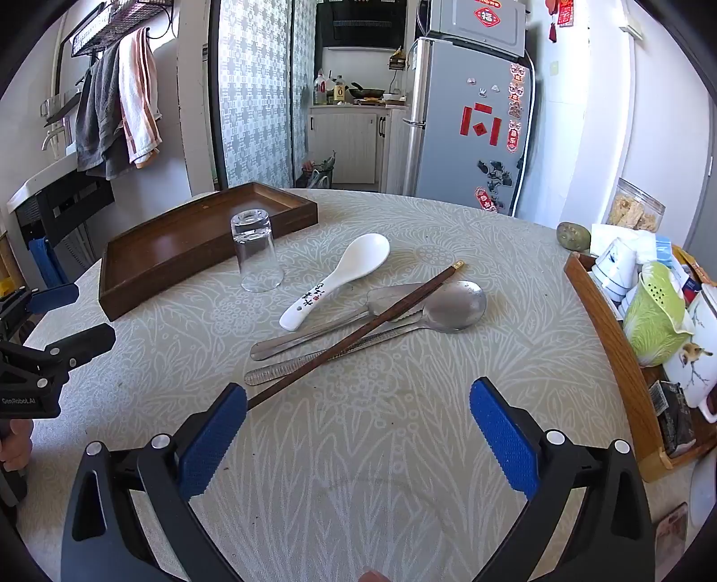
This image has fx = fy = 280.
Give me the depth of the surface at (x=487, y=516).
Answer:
around 0.100 metres
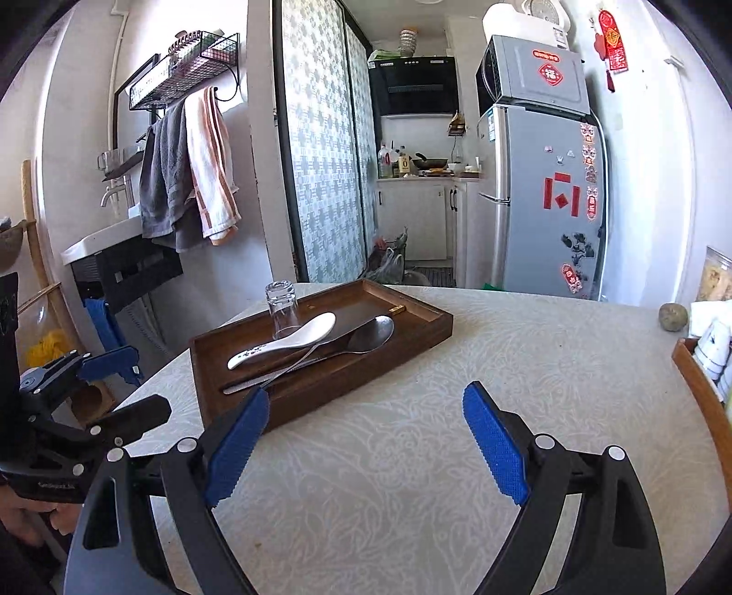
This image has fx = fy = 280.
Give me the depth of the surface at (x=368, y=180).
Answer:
around 1.888 metres
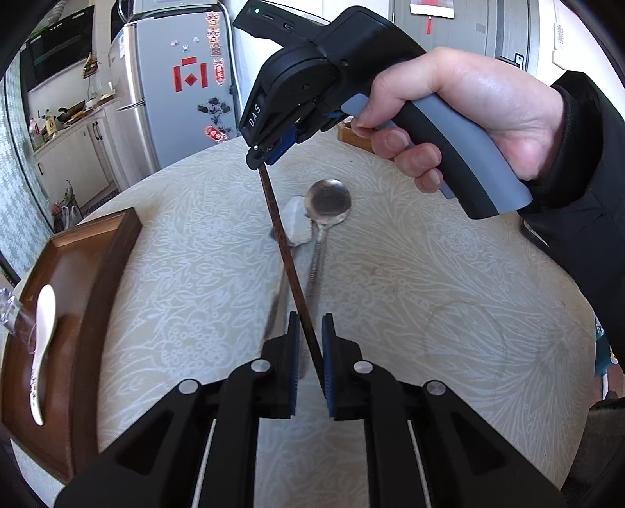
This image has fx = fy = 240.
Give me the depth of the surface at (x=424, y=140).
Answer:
around 0.107 metres
